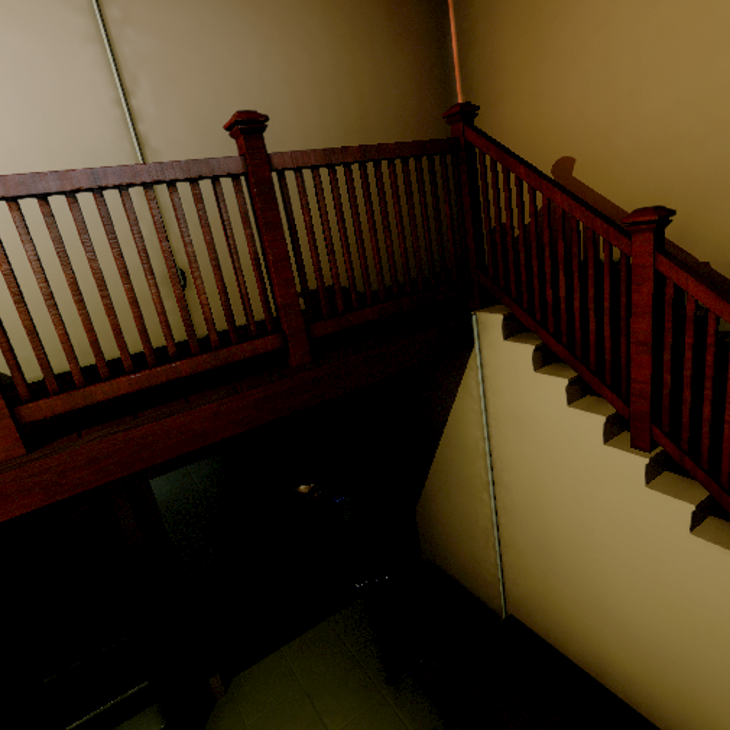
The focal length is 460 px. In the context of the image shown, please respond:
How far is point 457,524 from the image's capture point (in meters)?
3.51

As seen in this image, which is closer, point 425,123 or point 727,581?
point 727,581

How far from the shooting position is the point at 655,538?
2113 mm

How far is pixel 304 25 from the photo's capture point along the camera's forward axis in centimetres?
341

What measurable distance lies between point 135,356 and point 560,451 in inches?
107

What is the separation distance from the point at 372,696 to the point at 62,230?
4065 millimetres

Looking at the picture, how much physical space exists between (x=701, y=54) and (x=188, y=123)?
3.15m

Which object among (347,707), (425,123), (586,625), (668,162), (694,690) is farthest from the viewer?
(425,123)

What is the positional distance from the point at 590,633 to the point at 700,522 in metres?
1.09

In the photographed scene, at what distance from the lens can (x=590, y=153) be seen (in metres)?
3.36

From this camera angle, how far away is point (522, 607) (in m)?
3.13

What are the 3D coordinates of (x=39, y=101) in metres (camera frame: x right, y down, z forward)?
(-1.87, -1.51, 2.70)

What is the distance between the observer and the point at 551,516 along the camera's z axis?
8.67ft

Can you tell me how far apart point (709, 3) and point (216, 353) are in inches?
128

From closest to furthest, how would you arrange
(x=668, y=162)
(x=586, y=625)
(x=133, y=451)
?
(x=133, y=451) < (x=586, y=625) < (x=668, y=162)

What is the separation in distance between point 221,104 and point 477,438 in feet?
9.34

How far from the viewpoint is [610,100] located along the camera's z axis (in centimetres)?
314

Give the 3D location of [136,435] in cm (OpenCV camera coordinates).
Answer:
(-92, 29, 186)

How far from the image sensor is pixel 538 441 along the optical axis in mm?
2559

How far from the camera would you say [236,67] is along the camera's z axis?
322 centimetres

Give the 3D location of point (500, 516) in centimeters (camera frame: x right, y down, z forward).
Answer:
(90, 101, 304)

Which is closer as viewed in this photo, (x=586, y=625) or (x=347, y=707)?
(x=586, y=625)
